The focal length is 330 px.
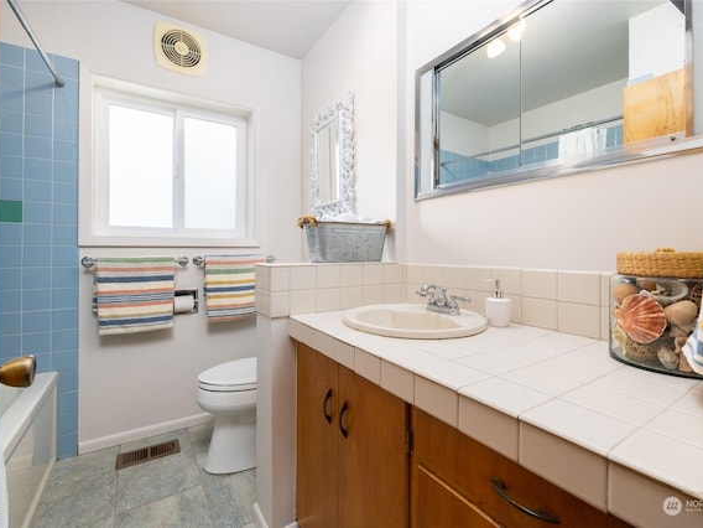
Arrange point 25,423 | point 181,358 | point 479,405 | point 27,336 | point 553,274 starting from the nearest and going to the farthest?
1. point 479,405
2. point 553,274
3. point 25,423
4. point 27,336
5. point 181,358

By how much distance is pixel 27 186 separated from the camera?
167 centimetres

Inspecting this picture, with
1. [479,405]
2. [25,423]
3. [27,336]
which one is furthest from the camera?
[27,336]

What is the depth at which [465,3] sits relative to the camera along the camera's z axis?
50.2 inches

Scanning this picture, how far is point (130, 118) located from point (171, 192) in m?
0.48

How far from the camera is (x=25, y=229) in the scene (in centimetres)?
167

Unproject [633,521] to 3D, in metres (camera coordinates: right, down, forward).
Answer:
(0.31, 0.29, 0.36)

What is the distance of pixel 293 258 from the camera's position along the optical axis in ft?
7.96

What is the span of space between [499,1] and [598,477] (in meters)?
1.44

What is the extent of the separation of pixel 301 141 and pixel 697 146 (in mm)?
2143

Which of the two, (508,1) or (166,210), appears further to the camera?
(166,210)

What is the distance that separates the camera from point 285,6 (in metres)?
1.91

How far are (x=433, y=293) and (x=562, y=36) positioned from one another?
0.92 metres

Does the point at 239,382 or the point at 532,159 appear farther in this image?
the point at 239,382

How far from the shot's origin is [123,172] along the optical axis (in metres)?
2.05

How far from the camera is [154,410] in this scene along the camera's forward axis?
6.44 feet

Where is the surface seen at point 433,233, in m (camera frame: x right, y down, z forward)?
(0.36, -0.13, 1.43)

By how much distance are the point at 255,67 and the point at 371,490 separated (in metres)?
2.49

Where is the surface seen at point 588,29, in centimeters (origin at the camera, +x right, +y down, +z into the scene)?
(70, -70, 96)

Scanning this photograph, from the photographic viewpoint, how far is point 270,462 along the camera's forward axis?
3.94 feet

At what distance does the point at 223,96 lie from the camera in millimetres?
2169

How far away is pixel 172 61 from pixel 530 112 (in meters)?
2.03

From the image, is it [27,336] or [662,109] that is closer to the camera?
[662,109]
